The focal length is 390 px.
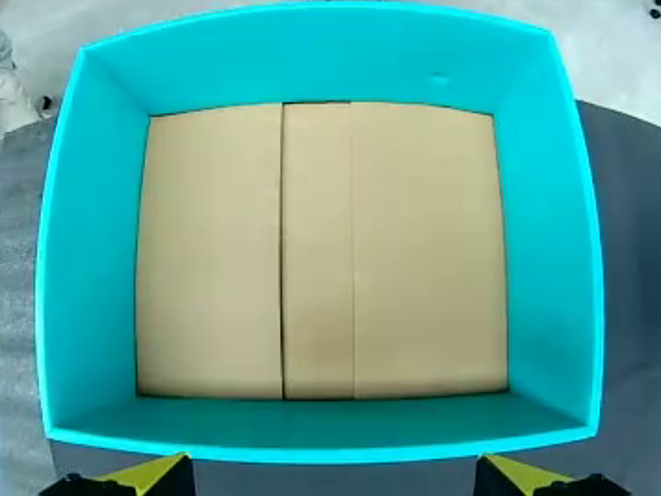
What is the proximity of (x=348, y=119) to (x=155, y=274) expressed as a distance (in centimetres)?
23.5

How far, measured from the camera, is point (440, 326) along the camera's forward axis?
13.26 inches

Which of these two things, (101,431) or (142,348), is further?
(142,348)

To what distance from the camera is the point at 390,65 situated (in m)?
0.313

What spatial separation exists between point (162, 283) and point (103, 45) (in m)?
0.223

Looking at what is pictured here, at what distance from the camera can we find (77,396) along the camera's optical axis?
231 millimetres

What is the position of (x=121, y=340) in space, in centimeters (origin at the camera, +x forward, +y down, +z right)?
(30.9, 7.7, -18.8)

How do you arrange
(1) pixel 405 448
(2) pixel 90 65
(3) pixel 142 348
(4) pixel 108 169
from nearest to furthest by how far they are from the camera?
(1) pixel 405 448 → (2) pixel 90 65 → (4) pixel 108 169 → (3) pixel 142 348

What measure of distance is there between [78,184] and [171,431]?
0.197 metres

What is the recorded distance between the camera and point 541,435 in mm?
192

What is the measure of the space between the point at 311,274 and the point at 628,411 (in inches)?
15.21

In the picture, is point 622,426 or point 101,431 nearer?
point 101,431

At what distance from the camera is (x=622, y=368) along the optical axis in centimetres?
32.9

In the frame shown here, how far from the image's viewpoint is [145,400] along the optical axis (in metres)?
0.310

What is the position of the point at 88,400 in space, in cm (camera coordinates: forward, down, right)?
(24.3, 10.9, -18.8)

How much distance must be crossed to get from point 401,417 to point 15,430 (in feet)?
1.482

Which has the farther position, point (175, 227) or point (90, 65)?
point (175, 227)

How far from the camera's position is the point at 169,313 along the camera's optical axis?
34.0 centimetres

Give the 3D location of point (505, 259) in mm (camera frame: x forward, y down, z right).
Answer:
(347, 6, 166)

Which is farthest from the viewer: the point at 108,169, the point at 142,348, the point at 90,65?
the point at 142,348

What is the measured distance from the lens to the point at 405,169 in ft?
1.184

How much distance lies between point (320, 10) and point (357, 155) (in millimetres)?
149

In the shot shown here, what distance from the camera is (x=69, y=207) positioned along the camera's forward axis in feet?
0.804
